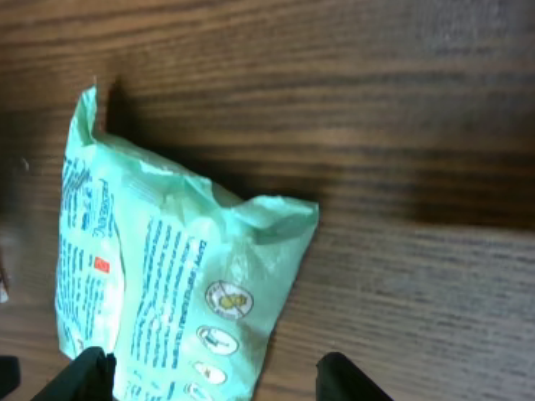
The remaining forward travel before the fingers are even with the green packet is 3 centimetres.
In the end effector frame, the vertical misalignment between the approach axis and the green packet is 1 centimetre up.
The lateral offset of the green packet from the gripper fingertips is 1 centimetre to the left.
